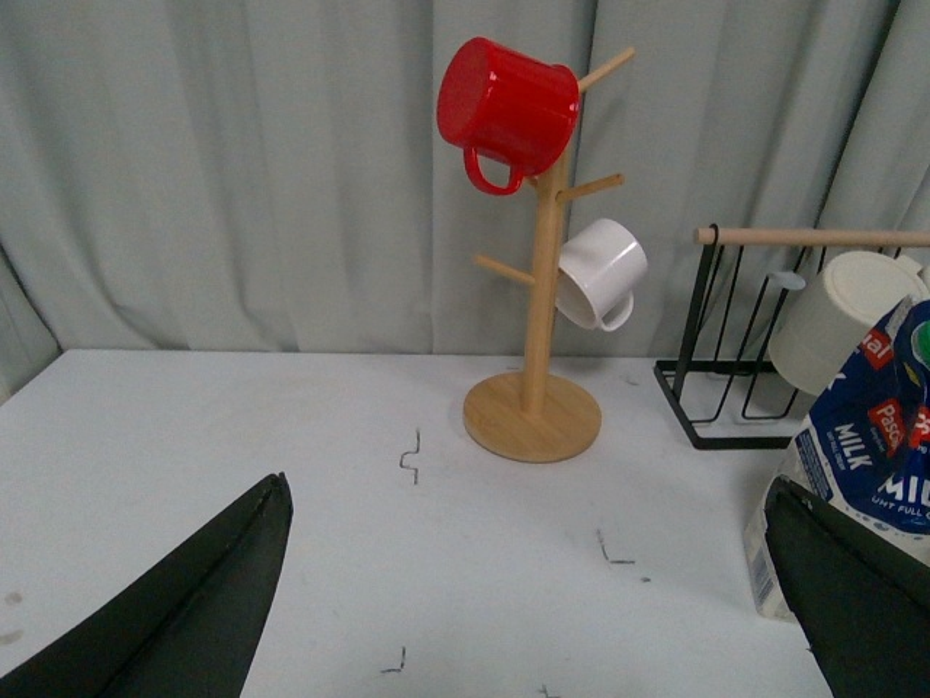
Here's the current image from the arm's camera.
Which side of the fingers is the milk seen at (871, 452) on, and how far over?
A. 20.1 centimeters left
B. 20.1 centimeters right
B
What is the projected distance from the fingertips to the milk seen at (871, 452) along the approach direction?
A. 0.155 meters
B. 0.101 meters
A
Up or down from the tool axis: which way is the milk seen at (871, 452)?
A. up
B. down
B
